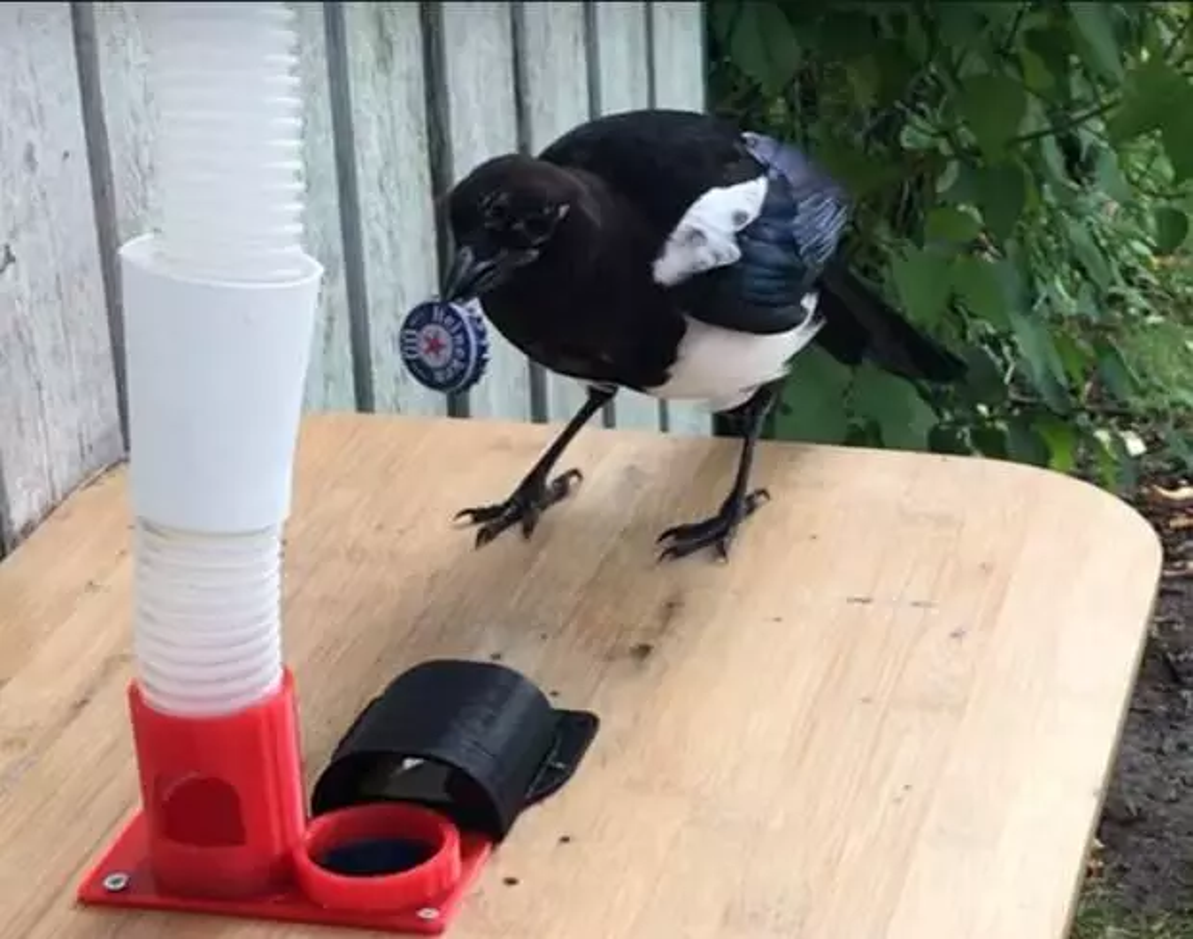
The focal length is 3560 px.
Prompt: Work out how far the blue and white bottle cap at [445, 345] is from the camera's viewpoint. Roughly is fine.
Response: I'd say 1.2 m.

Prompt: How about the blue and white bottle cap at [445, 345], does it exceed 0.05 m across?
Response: Nope

